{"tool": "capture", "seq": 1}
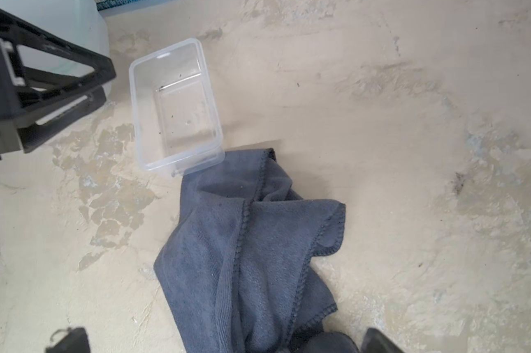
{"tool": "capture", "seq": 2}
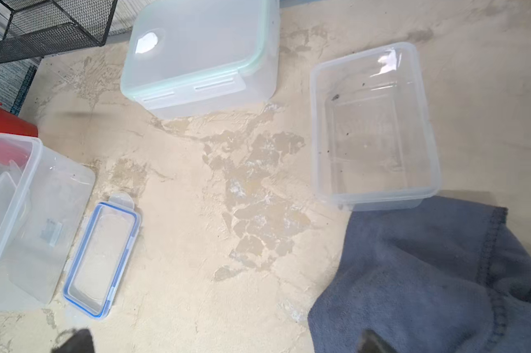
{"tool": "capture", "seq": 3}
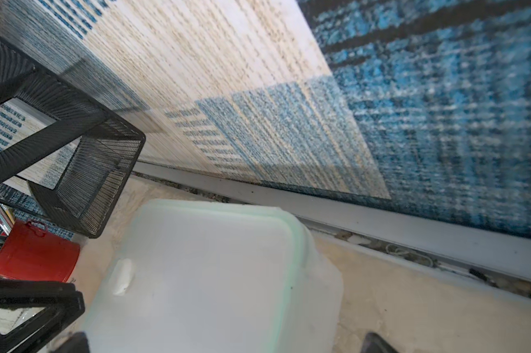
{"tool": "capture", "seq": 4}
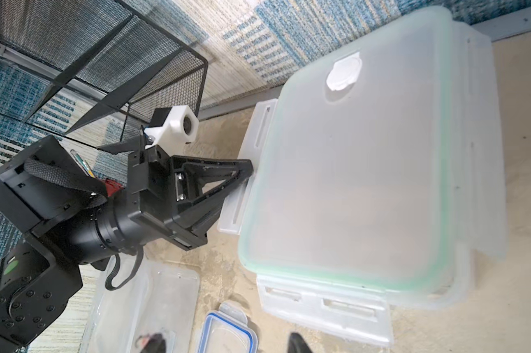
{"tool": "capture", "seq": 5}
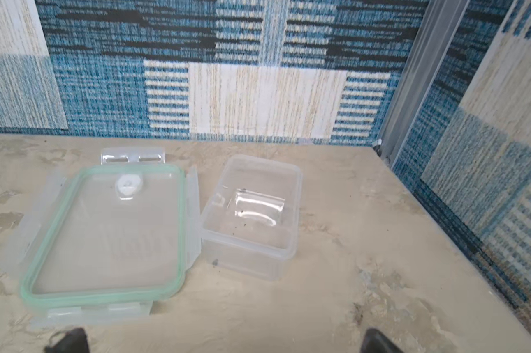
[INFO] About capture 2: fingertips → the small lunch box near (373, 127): 10.3 inches.
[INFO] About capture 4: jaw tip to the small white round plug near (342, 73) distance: 8.8 inches.
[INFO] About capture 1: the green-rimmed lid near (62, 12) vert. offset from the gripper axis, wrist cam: Up 4.7 inches.
